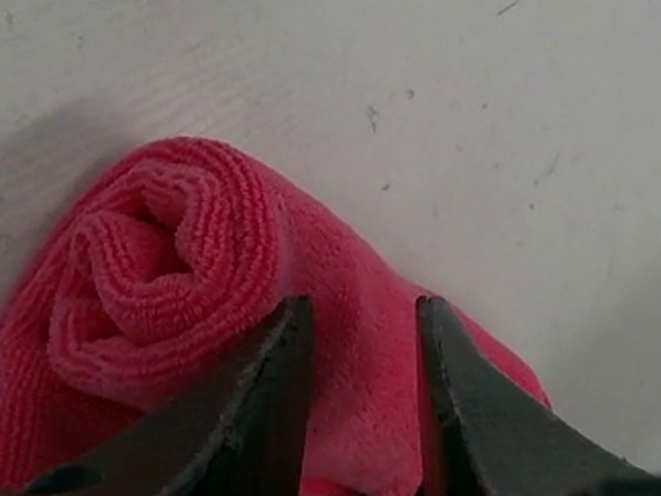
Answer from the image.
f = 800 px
Okay, how far behind pixel (7, 219) does pixel (602, 327) sit? No need to be exact. Use a full sentence. Answer: In this image, pixel (602, 327) is behind pixel (7, 219) by roughly 14 centimetres.
Does the camera see pixel (72, 296) from a shorter distance than pixel (215, 88)? Answer: Yep
Range to pixel (268, 403)? No need to be exact. Use a full sentence. Answer: Looking through the camera, pixel (268, 403) is about 10 centimetres away.
What's the camera's distance to pixel (182, 62)? No need to be exact. Use a full sentence. Answer: Measured from the camera, pixel (182, 62) is 18 centimetres away.
Please report the distance between the lens and pixel (606, 172). No need to be exact. Use a full sentence. Answer: Pixel (606, 172) is at a depth of 29 centimetres.
